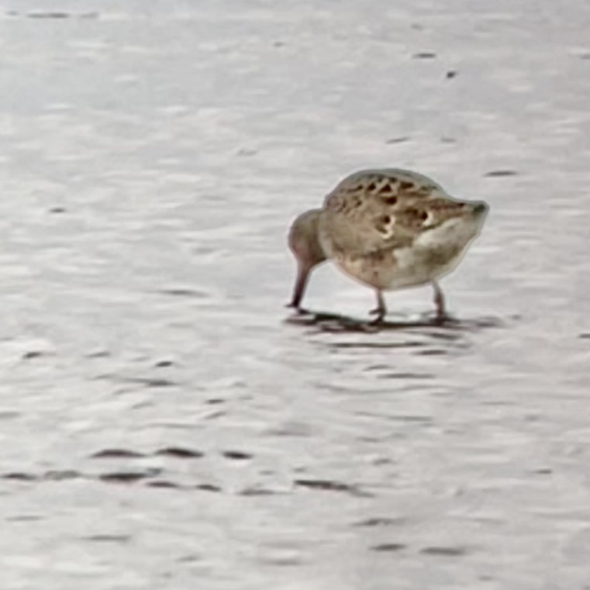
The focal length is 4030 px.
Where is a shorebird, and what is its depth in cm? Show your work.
Location: (386, 233)
Edges: (288, 243), (483, 222)
Apparent size = sqrt((483 - 288)^2 + (243 - 222)^2) = 196 px
Real size: about 16.5 cm
Depth = focal length * real size / apparent size = 4030 * 16.5 / 196 = 339.3 cm
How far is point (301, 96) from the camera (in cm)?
408.6
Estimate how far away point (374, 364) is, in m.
3.040
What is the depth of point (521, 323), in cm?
314.4
